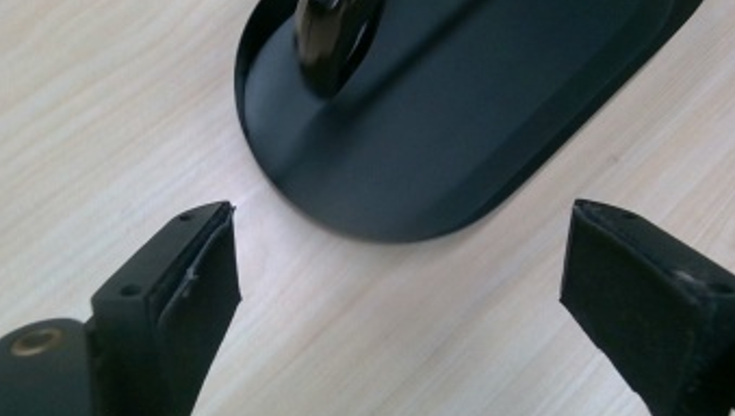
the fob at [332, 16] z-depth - 175 millimetres
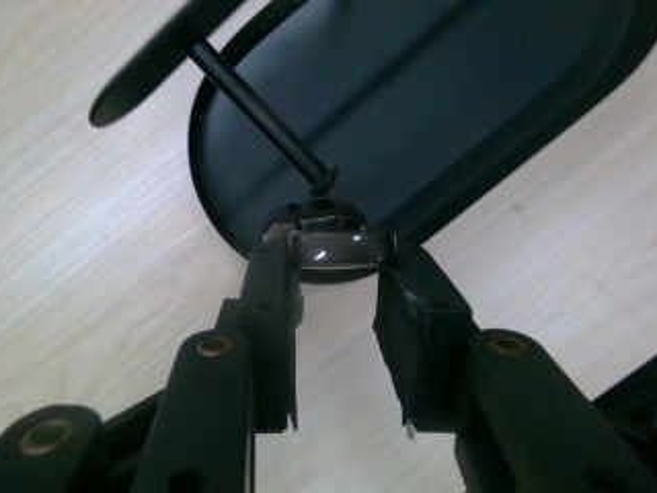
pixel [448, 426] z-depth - 82 millimetres
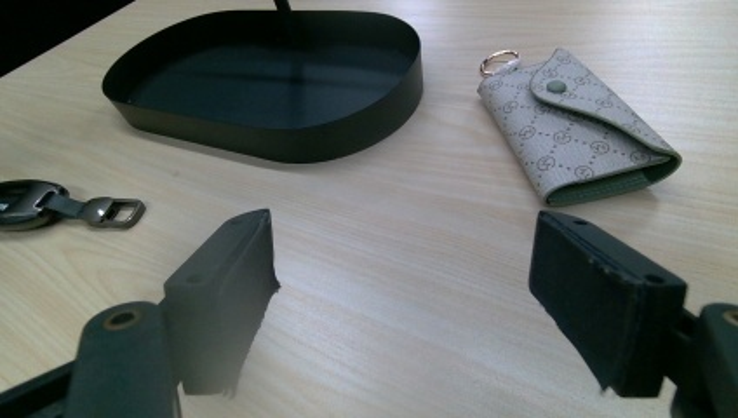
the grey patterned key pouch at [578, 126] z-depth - 198 millimetres
